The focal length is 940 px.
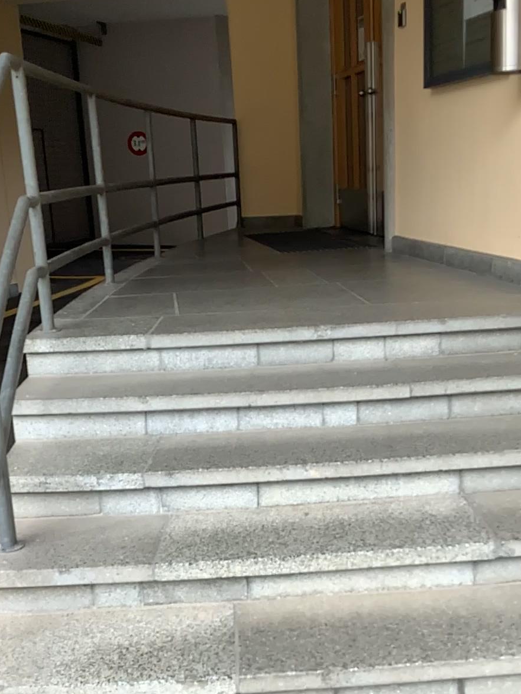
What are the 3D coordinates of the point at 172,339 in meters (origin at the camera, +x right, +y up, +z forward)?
(-0.31, 0.03, 3.32)

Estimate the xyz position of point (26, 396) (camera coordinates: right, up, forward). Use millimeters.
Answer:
(-777, -168, 3127)

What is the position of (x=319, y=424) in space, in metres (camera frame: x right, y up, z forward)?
(0.19, -0.24, 2.94)

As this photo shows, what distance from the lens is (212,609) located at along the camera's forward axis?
2.40 metres

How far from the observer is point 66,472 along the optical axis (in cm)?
283

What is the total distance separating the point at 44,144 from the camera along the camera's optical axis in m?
3.37

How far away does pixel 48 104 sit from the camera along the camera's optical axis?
3419mm

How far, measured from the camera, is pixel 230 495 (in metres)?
2.73

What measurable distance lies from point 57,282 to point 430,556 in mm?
1962

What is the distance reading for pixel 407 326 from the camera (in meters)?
3.37

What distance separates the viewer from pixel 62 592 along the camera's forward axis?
2479 millimetres

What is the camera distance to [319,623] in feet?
7.63

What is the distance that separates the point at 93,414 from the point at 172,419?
0.87 ft

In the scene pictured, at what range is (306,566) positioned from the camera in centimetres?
251
